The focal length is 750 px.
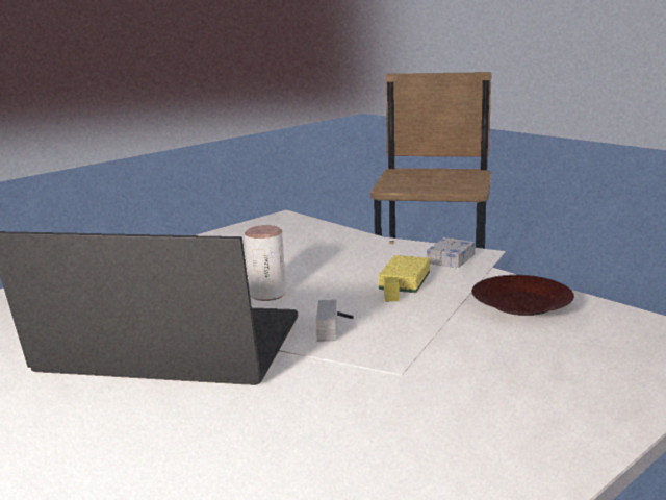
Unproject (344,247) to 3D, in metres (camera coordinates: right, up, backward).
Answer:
(0.025, 0.005, -1.582)

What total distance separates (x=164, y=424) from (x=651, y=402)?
2.034 ft

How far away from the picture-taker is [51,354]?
3.527 ft

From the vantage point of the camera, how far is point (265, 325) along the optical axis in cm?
119.2

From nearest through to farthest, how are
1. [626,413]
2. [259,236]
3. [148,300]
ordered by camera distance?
[626,413]
[148,300]
[259,236]

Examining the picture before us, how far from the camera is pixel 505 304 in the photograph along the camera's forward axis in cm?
125.7

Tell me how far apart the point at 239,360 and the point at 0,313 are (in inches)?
21.60

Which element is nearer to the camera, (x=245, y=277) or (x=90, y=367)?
(x=245, y=277)

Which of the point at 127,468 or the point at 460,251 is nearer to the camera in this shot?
the point at 127,468

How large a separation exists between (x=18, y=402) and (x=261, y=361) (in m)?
0.333

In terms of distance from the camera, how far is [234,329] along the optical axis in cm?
99.6

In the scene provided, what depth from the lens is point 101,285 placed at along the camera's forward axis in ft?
3.291

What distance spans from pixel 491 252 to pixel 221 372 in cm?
69.0

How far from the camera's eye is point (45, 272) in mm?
1010

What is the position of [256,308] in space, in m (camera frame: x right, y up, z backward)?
(-0.128, -0.098, -1.257)

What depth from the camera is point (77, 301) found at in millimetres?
1022

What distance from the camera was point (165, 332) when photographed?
101.9 cm
